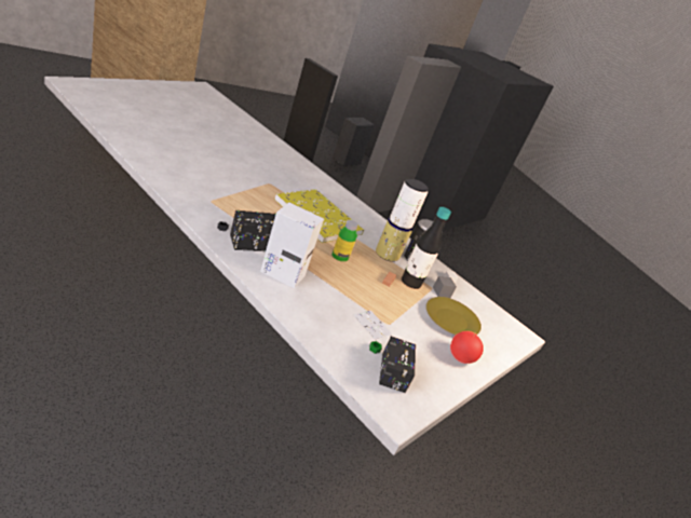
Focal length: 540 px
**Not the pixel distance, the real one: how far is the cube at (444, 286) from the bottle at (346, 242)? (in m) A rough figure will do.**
0.3

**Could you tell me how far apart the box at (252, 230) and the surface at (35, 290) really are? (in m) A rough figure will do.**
1.1

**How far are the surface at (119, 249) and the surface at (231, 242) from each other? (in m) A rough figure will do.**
1.1

